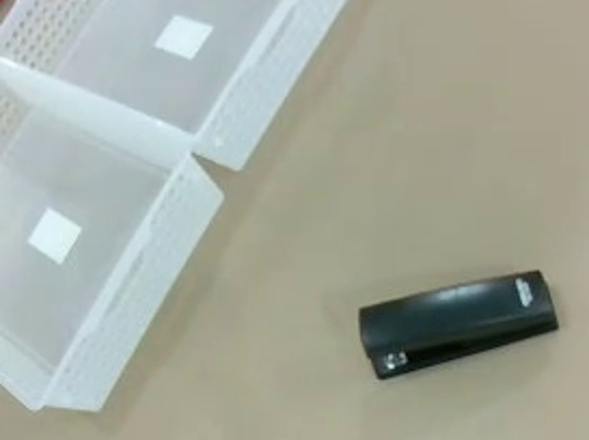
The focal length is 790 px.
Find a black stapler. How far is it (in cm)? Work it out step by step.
Pixel: (428, 328)
Endpoints: (365, 345), (548, 295)
Apparent size = sqrt((548 - 365)^2 + (345 - 295)^2) = 190 px
Real size ≈ 11.2 cm
Distance from the camera = focal length * real size / apparent size = 790 * 11.2 / 190 = 46.6 cm
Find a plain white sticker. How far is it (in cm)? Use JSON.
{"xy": [184, 37], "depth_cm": 66.5}
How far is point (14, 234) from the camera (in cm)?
67.2
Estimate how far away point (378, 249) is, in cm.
53.0
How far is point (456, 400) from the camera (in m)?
0.476
